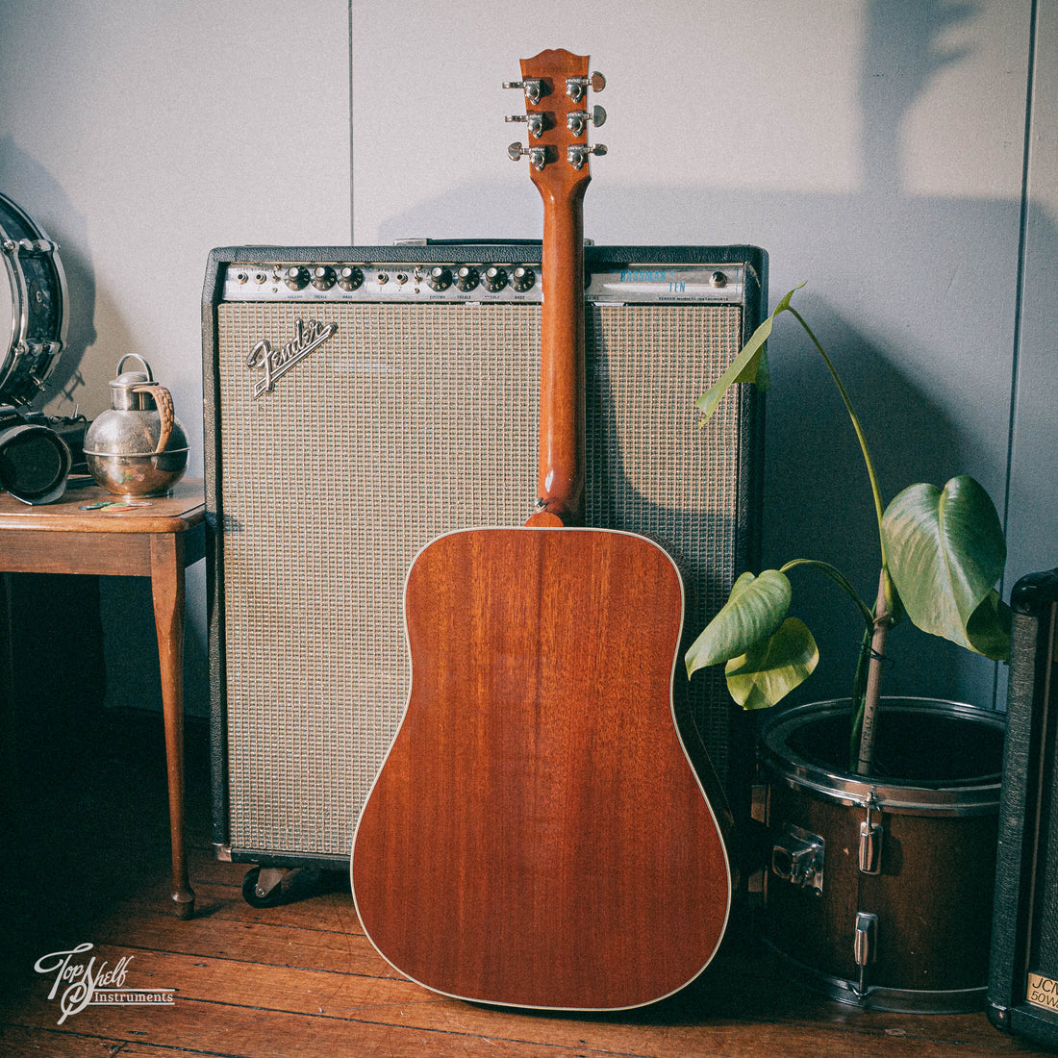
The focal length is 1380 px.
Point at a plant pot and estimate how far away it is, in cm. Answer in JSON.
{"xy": [884, 853], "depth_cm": 152.5}
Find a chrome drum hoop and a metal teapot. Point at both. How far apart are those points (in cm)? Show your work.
Chrome drum hoop: at (879, 786), depth ≈ 152.2 cm
Metal teapot: at (137, 437), depth ≈ 172.4 cm
Offset across the image ≈ 96.0 cm
Depth offset = 172.4 − 152.2 = 20.2 cm
Distance = √(offset across the image² + depth offset²) = √(96.0² + 20.2²) = 98.1 cm
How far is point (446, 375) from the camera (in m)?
1.645
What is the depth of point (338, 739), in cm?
169.1
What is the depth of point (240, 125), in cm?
203.2
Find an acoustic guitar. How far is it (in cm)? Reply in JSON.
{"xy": [543, 709], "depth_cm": 151.3}
